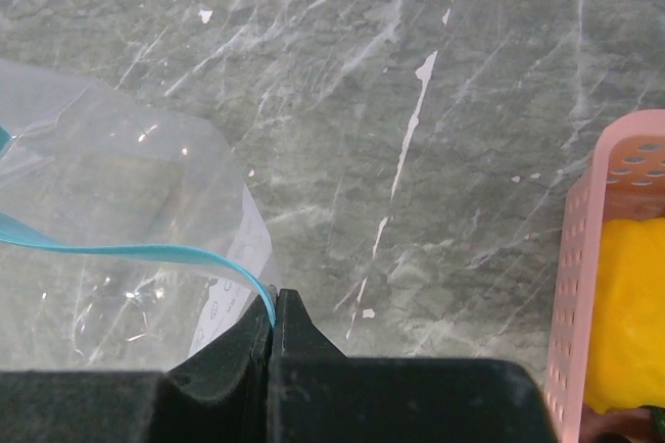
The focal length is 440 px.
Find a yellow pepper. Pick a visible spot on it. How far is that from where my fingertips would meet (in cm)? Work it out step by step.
Where the fingertips would meet: pixel (280, 298), depth ~ 14.9 cm
Yellow pepper: pixel (655, 347), depth ~ 17.9 cm
Ahead = object depth - fingertip depth = 17.9 - 14.9 = 3.0 cm
Right of the fingertips ~ 15.1 cm
Down from the fingertips ~ 2.4 cm
Straight-line distance = sqrt(ahead**2 + right**2 + down**2) = sqrt(3.0**2 + 15.1**2 + 2.4**2) = 15.6 cm
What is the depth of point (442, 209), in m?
0.278
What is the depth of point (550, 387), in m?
0.235
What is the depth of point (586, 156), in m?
0.257
